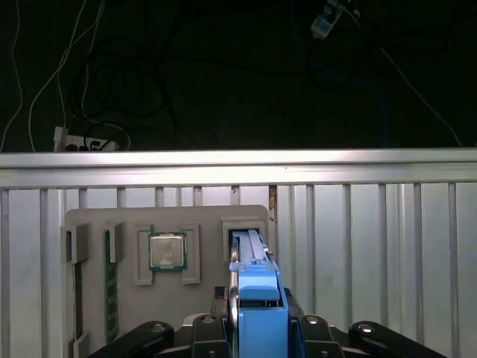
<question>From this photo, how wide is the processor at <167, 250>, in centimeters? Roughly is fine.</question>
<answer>approx. 4 cm</answer>
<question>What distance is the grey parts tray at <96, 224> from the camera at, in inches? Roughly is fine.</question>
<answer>approx. 12 in</answer>
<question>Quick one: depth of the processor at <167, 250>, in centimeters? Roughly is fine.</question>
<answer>approx. 29 cm</answer>
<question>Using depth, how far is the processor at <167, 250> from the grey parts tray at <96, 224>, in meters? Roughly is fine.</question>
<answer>approx. 0.08 m</answer>
